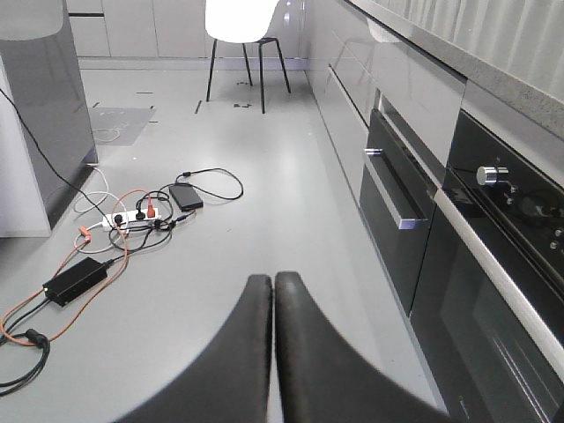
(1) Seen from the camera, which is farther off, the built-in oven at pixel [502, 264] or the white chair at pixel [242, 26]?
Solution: the white chair
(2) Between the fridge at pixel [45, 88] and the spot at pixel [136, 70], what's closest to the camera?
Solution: the fridge at pixel [45, 88]
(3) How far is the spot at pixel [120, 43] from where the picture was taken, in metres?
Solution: 3.71 m
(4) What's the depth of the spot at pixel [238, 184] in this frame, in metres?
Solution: 2.07 m
